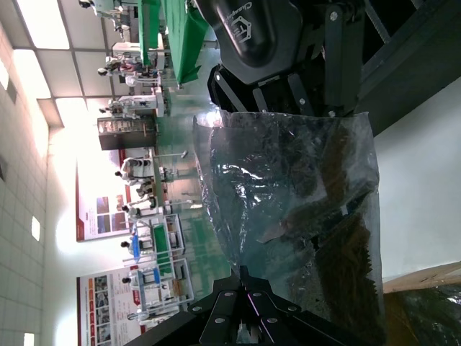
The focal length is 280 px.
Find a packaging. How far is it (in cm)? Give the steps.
Location: (290, 180)
Edge pixels: (215, 231), (379, 224)
Size in the image = sqrt((379 - 215)^2 + (231 - 224)^2) = 164 px
True size ≈ 10.5 cm
Depth = focal length * true size / size in the image = 280 * 10.5 / 164 = 17.9 cm
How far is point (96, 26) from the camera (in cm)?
598.0
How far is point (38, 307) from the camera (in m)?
5.82
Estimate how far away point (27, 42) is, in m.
5.89
